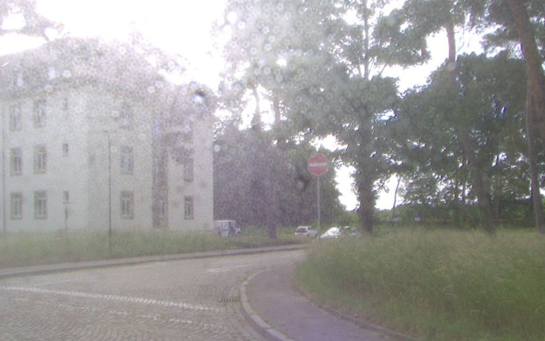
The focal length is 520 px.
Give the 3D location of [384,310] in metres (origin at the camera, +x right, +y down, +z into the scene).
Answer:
(1.67, 1.99, 7.58)

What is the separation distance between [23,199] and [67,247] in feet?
78.6

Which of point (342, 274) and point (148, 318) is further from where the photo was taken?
point (342, 274)

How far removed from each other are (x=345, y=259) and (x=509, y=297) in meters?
3.83

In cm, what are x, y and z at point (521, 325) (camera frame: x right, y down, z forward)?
(284, 170, 583)

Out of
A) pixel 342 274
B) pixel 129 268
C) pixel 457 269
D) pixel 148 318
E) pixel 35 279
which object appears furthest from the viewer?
pixel 129 268

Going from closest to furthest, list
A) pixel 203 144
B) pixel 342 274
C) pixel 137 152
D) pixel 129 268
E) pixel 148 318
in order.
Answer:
1. pixel 148 318
2. pixel 342 274
3. pixel 129 268
4. pixel 137 152
5. pixel 203 144

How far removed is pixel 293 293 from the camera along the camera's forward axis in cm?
1112

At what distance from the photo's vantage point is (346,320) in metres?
7.99

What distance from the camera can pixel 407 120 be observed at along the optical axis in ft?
55.5

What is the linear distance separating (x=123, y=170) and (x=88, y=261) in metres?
22.1

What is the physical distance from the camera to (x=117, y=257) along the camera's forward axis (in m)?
22.5

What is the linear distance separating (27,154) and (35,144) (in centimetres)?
116

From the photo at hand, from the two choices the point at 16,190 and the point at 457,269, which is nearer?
the point at 457,269

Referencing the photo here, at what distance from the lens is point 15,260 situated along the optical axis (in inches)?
732

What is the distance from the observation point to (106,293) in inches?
462

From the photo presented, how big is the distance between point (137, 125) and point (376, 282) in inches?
1501

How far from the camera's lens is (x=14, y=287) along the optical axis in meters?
12.6

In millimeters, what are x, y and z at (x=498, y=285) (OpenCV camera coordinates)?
(2828, 1381, 6441)

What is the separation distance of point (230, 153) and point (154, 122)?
32.5 meters

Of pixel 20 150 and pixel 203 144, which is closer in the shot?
pixel 20 150

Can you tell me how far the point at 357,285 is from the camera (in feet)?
29.4

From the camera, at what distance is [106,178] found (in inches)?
1583
